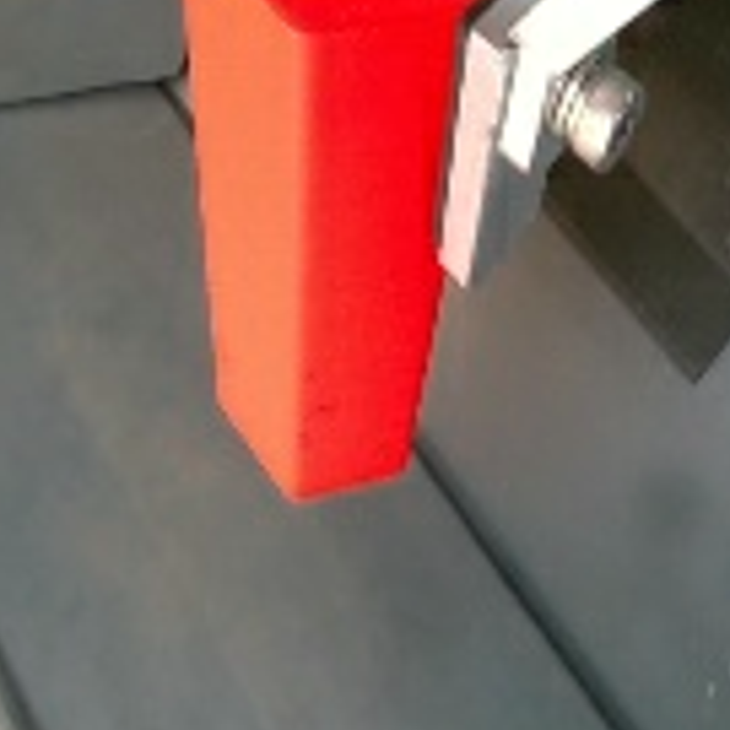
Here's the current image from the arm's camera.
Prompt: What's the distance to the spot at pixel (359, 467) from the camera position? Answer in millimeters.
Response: Roughly 175 mm.

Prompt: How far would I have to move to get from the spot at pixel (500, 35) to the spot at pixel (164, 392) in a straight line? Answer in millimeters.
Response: Roughly 356 mm.

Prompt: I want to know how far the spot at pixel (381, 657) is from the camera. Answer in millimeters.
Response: Roughly 400 mm.

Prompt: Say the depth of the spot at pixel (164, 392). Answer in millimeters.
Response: Roughly 434 mm.

